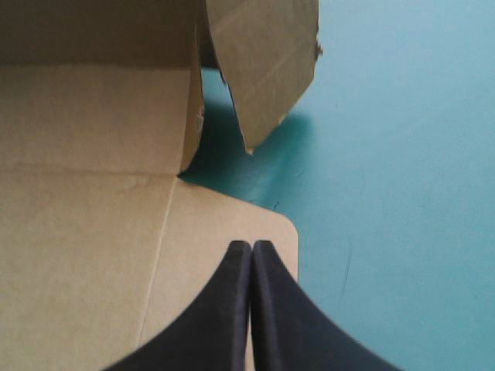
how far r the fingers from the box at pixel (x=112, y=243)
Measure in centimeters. 17.3 cm
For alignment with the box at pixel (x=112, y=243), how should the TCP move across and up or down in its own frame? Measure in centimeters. left 9.5 cm, down 7.0 cm
